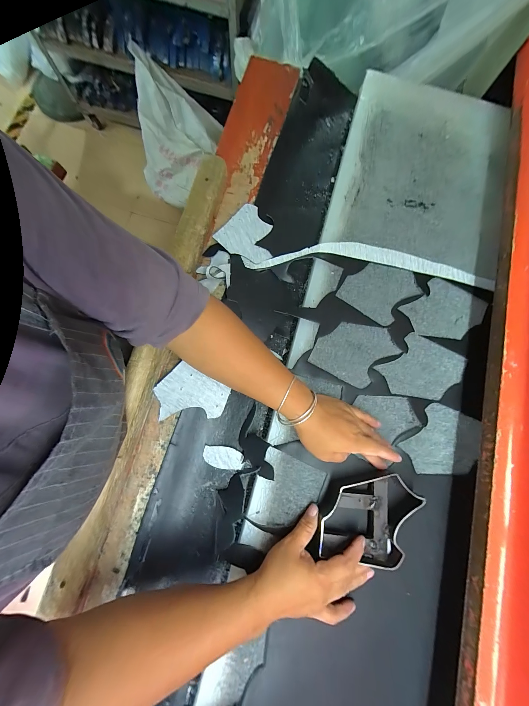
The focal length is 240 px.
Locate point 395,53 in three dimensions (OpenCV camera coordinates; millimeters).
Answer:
(304, -693, 567)

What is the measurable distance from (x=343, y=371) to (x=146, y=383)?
306 millimetres

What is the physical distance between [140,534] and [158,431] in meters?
0.143

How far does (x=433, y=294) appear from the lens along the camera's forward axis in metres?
0.420

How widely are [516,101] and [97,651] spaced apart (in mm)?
977

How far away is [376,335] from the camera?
404mm

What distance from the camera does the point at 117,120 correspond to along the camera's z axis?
126.4 centimetres

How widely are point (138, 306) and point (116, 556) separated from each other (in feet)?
1.203

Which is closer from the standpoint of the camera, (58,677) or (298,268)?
(58,677)

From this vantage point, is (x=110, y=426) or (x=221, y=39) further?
(x=221, y=39)

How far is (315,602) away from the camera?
0.293 metres

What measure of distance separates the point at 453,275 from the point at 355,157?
28.7cm

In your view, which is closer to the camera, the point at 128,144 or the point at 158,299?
the point at 158,299

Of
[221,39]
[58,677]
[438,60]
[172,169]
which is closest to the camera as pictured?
[58,677]

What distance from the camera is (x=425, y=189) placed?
454mm

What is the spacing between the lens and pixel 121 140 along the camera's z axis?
4.324 feet

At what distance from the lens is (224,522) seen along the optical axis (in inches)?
14.09

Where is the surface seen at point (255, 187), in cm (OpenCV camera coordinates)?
(-1.6, -31.0, 45.8)

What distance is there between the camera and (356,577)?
32.3 centimetres

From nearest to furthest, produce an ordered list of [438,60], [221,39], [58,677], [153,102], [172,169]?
[58,677] → [438,60] → [221,39] → [153,102] → [172,169]

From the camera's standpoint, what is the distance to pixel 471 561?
0.308 m

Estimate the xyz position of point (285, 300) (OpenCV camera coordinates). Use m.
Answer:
(0.037, -0.093, 0.433)

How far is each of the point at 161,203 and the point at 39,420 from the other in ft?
5.052
